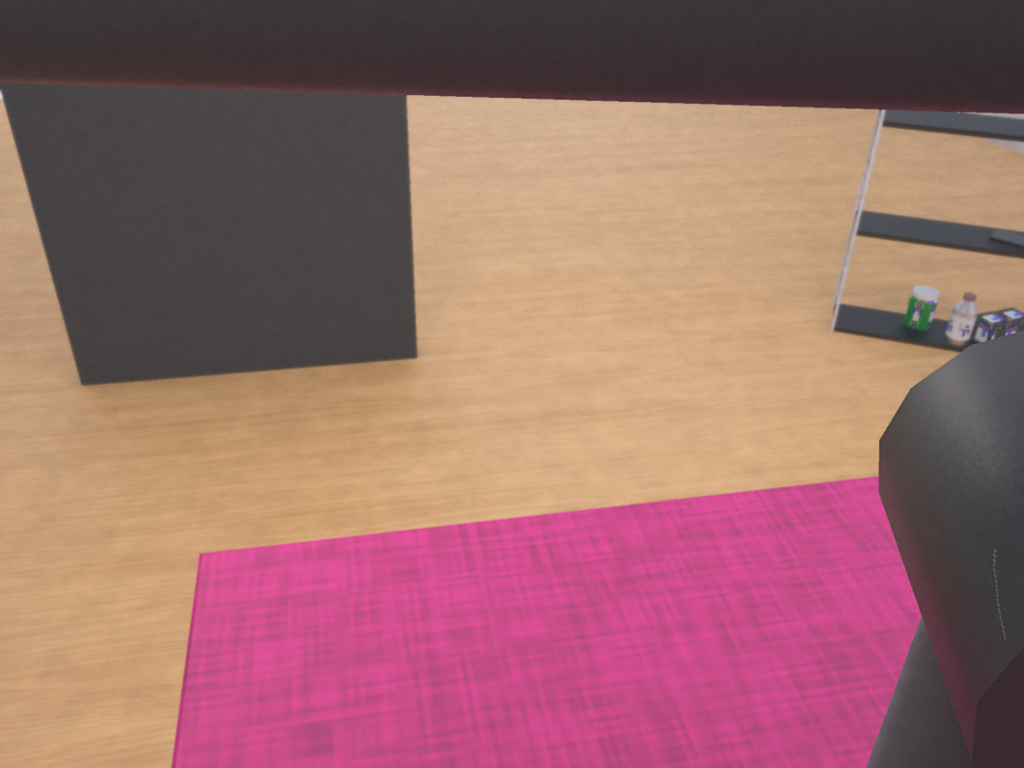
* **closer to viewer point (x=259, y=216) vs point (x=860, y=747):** point (x=860, y=747)
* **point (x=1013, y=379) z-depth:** 0.144 m
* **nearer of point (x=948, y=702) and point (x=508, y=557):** point (x=948, y=702)
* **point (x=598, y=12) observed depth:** 0.133 m
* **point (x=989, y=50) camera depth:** 0.117 m
